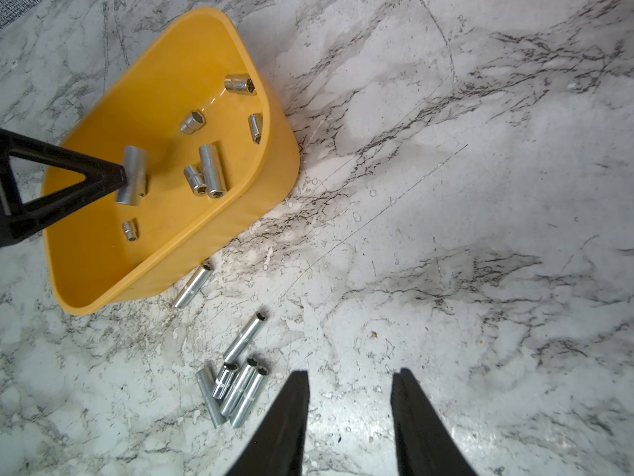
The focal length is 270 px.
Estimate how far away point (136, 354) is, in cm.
27.9
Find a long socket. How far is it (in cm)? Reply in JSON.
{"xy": [243, 339], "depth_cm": 22.7}
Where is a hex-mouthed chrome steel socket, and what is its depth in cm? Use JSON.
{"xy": [195, 178], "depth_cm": 25.9}
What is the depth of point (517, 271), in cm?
17.6
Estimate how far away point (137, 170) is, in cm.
27.7
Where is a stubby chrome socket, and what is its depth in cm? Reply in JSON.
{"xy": [130, 193], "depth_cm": 28.0}
